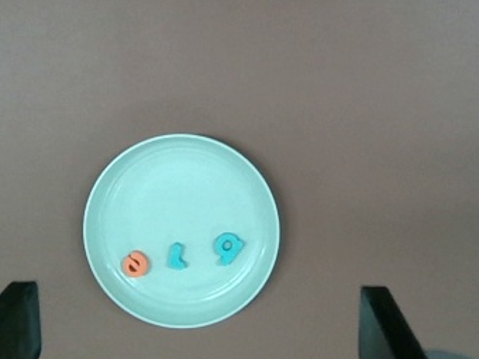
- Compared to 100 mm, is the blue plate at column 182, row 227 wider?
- Yes
